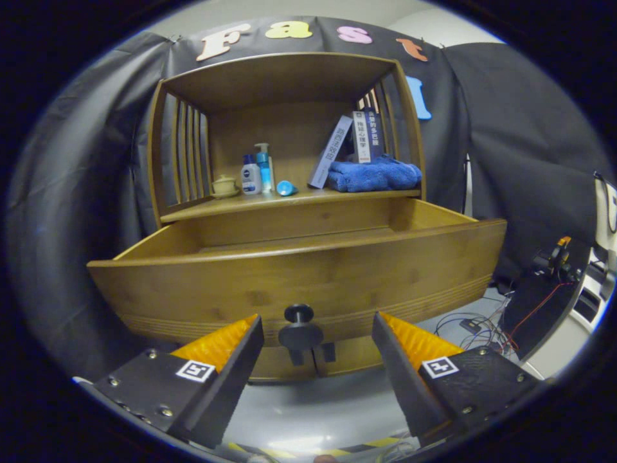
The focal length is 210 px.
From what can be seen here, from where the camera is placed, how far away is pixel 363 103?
0.582 meters

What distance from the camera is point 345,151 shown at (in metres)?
0.597

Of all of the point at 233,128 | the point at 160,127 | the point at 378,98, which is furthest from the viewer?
the point at 233,128

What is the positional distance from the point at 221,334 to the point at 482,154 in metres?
1.218

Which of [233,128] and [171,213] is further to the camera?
[233,128]

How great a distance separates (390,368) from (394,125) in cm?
53.4

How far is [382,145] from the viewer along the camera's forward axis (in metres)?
0.498

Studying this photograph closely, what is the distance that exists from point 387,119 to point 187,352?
1.990ft

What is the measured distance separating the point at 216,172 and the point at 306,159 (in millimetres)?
314

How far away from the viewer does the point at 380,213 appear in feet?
1.429

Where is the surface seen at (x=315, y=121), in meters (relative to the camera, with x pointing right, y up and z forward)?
(0.018, 0.434, 0.635)

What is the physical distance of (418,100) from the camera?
71.5 cm

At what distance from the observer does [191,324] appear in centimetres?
15.3

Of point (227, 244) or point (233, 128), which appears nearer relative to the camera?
point (227, 244)

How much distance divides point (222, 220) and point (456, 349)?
0.432 m

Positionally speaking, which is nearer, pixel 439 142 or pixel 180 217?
pixel 180 217

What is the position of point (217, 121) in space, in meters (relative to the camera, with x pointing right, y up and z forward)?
(-0.331, 0.456, 0.608)

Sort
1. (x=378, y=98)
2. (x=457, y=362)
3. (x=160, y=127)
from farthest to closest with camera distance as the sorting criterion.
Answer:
(x=378, y=98), (x=160, y=127), (x=457, y=362)

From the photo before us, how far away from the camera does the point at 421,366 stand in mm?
66

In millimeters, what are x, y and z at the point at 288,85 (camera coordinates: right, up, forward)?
(-65, 481, 459)

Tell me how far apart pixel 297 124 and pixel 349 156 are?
23.7cm

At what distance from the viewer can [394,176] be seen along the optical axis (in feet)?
1.155

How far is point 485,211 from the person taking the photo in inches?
31.05
